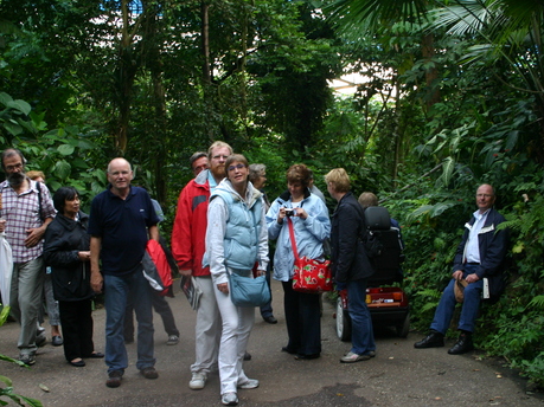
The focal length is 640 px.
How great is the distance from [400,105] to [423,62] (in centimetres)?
511

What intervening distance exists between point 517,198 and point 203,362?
422 cm

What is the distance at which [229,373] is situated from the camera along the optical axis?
5.34 meters

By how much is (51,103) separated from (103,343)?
25.0 feet

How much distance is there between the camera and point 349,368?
20.4 ft

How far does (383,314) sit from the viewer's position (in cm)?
724

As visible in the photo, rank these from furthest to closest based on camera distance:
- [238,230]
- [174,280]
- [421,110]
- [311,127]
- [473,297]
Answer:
[311,127] → [421,110] → [174,280] → [473,297] → [238,230]

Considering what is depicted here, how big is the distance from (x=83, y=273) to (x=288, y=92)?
13.1m

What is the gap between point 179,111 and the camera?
13.9 m

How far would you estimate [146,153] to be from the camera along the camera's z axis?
555 inches

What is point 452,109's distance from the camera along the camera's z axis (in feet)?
33.2

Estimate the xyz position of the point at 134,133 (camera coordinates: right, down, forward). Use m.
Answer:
(-2.97, -1.53, 14.08)

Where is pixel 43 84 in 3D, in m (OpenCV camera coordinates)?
(-4.74, -2.47, 13.59)

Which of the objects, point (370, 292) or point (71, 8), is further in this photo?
point (71, 8)

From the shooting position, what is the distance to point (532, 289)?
6.36m

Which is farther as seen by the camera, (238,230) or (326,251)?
(326,251)

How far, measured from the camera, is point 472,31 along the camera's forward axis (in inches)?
330

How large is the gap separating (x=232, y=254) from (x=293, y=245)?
4.52ft

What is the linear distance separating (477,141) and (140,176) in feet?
21.7

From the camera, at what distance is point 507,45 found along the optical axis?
8.58 m

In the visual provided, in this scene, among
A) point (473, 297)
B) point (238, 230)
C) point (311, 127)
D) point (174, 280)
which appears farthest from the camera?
point (311, 127)

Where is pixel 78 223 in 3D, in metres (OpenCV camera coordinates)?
(-2.04, 0.21, 6.90)

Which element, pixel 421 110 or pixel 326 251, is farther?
pixel 421 110
